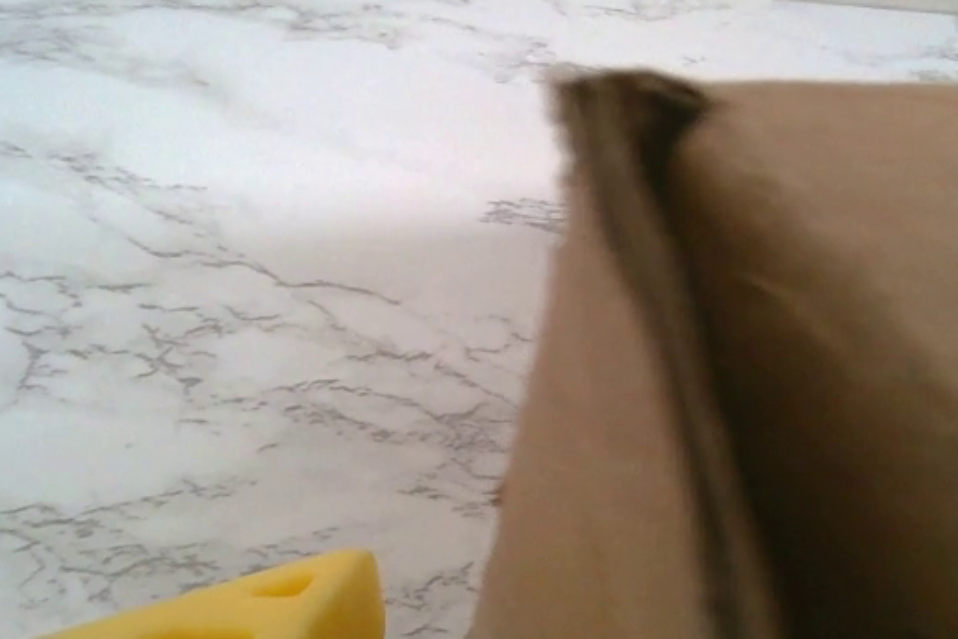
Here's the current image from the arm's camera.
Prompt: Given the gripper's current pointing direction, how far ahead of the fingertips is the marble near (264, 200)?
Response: about 16.8cm

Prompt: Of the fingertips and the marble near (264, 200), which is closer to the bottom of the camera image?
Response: the fingertips

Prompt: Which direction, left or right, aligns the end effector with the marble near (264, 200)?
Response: left

